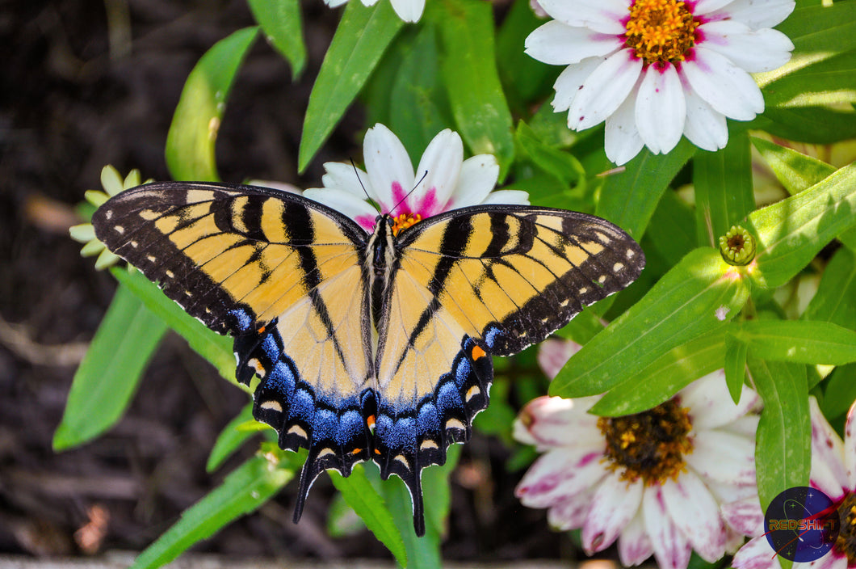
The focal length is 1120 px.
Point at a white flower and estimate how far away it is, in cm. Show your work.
Pixel: (400, 179)
Endpoints: (303, 193), (526, 193)
Apparent size = 526 - 303 = 223 px
Real size ≈ 4.3 cm
Distance from the camera = focal length × real size / apparent size = 1120 × 4.3 / 223 = 21.6 cm
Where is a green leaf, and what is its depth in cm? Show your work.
Pixel: (657, 325)
Endpoints: (551, 394), (735, 270)
Apparent size = √((735 - 551)² + (394 - 270)²) = 222 px
Real size ≈ 3.8 cm
Distance from the camera = focal length × real size / apparent size = 1120 × 3.8 / 222 = 19.2 cm
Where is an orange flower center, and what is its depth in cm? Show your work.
Pixel: (649, 443)
Endpoints: (605, 454), (692, 429)
Apparent size = √((692 - 605)² + (454 - 429)²) = 91 px
Real size ≈ 1.8 cm
Distance from the camera = focal length × real size / apparent size = 1120 × 1.8 / 91 = 22.2 cm
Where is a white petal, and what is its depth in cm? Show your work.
Pixel: (568, 44)
Endpoints: (524, 44), (621, 44)
Apparent size = 621 - 524 = 97 px
Real size ≈ 1.7 cm
Distance from the camera = focal length × real size / apparent size = 1120 × 1.7 / 97 = 19.6 cm
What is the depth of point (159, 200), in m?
0.200
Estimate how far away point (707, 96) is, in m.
0.197
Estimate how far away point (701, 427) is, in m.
0.226
